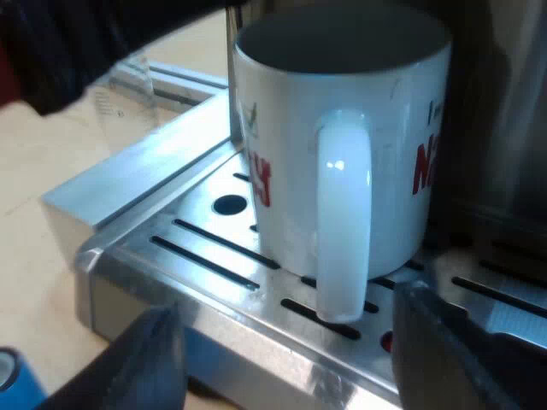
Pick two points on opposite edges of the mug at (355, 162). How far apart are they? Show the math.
Real size ≈ 7.2 cm
Opposite edges: (249, 162), (435, 162)
Apparent size = 435 − 249 = 186 px
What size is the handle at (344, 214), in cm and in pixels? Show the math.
Real size ≈ 6.8 cm
Opposite edges: (344, 110), (344, 322)
Apparent size = 322 − 110 = 212 px
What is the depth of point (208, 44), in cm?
61.5
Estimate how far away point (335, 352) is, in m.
0.191
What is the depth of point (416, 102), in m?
0.175
